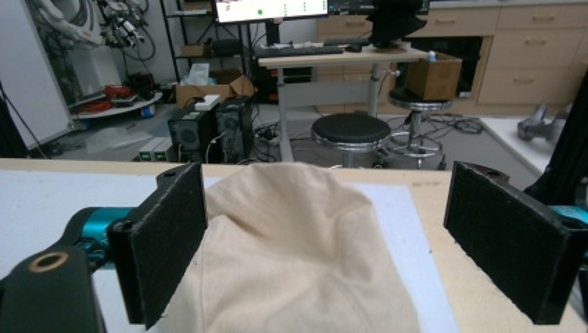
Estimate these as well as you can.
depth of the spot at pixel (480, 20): 2101 mm
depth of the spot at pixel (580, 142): 875 mm
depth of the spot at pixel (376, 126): 1208 mm
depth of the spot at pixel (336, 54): 1439 mm
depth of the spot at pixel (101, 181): 467 mm
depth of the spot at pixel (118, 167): 527 mm
